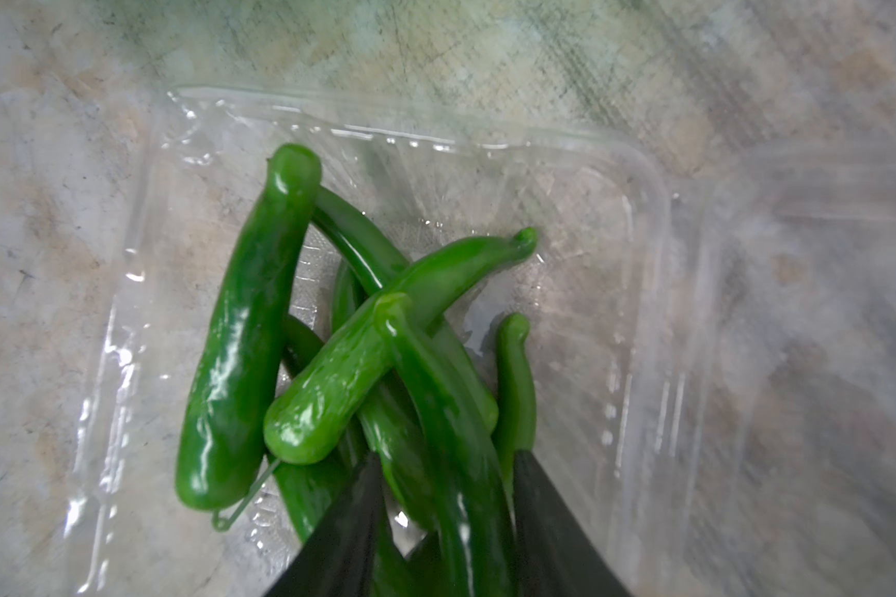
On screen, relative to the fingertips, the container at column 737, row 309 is higher.
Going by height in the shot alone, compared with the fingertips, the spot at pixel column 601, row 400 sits higher.
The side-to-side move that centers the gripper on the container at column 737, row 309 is 4 inches right.
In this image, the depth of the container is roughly 5 inches.
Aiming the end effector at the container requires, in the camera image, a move up.
